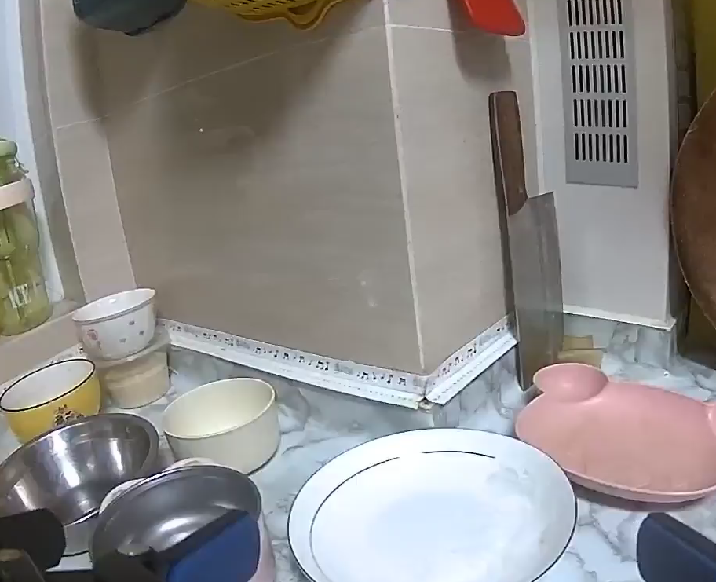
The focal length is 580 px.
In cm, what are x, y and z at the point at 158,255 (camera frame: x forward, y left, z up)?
(71.6, 25.4, 5.0)

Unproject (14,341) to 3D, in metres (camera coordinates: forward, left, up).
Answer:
(0.654, 0.442, -0.046)

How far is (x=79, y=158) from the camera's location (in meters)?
0.70

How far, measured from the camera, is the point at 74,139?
69.0cm

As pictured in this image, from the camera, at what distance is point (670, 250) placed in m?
0.54

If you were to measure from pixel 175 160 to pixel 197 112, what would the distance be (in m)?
0.07

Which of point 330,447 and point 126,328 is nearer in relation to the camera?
point 330,447

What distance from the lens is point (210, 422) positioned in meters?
0.57

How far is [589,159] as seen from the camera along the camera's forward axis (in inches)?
22.42

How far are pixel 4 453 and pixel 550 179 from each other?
72.5 cm

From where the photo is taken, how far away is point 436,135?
1.514 ft

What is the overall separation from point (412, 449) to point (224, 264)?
291 mm

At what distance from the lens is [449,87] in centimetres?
46.6

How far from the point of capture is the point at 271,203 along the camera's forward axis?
539mm

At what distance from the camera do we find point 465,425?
0.52 metres

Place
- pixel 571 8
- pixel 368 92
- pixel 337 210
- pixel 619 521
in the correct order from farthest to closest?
1. pixel 571 8
2. pixel 337 210
3. pixel 368 92
4. pixel 619 521

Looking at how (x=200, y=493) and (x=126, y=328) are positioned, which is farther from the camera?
(x=126, y=328)

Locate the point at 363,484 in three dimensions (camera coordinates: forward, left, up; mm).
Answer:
(442, -2, -151)

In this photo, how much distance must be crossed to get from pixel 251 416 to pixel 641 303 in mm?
427

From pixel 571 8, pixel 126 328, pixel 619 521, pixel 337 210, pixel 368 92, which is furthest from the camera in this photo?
pixel 126 328

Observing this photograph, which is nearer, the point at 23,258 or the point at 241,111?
the point at 241,111

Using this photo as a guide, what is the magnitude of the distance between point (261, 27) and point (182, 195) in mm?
226

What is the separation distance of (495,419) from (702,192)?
0.991 feet
